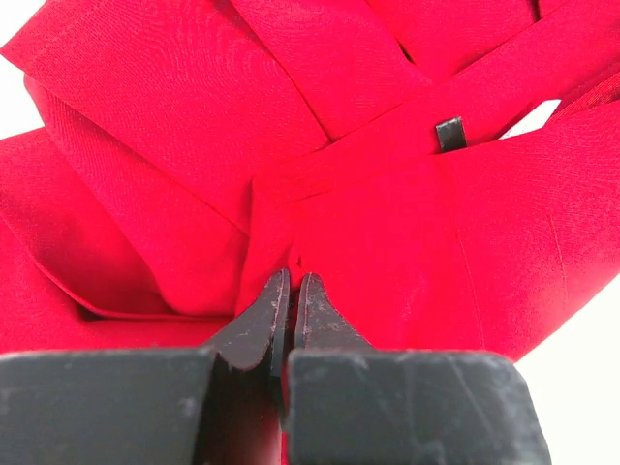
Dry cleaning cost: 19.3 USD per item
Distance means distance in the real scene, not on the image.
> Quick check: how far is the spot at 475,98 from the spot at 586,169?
5.7 centimetres.
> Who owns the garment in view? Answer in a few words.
Can't tell from the photo.
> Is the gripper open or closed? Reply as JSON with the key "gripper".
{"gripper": "closed"}
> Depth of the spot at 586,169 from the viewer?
16.2 centimetres.
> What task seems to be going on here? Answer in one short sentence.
The gripper seems to be handling a piece of clothing, perhaps to fold or straighten it.
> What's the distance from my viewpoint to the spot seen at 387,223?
16.7 centimetres.
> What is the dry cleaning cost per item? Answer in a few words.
19.3 USD
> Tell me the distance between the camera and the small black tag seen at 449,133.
16.4 centimetres.
